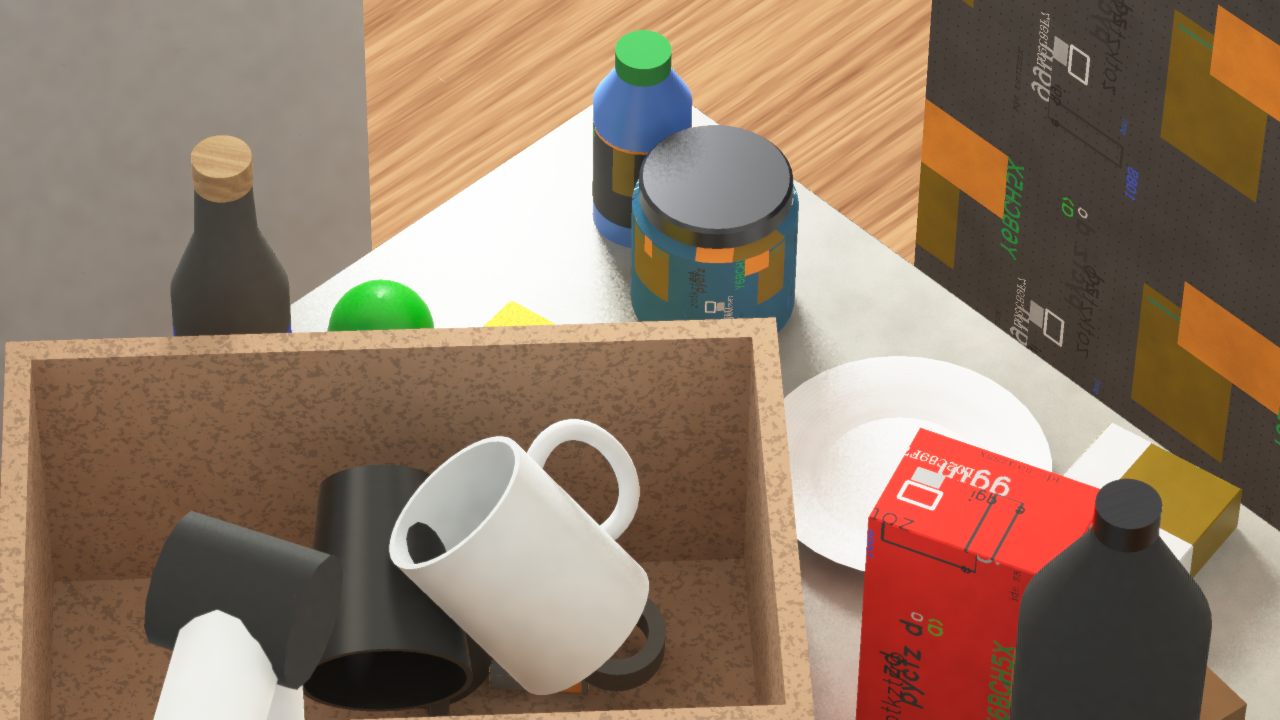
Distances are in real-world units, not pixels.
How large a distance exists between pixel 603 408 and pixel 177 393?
0.21m

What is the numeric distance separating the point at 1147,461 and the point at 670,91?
325mm

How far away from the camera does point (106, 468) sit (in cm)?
274.2

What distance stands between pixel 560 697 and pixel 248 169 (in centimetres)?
31.2

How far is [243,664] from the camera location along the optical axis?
218.8 cm

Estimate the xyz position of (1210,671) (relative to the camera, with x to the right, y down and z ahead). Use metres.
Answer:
(0.287, 0.156, 2.744)

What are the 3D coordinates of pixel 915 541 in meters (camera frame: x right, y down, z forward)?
(0.131, 0.086, 2.598)

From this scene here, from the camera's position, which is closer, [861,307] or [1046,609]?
[1046,609]

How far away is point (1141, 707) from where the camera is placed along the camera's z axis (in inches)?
97.33

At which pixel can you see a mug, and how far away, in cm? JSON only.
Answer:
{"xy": [529, 557], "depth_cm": 258.8}

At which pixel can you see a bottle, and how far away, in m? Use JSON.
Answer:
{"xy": [632, 125], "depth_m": 2.909}

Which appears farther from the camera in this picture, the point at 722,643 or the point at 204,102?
the point at 204,102

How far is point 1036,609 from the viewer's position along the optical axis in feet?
8.14

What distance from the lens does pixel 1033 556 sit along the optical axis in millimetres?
2584

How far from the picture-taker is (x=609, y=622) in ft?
8.57

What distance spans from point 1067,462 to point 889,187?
1117 mm

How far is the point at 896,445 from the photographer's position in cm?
287.2

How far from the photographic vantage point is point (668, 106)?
2.91m
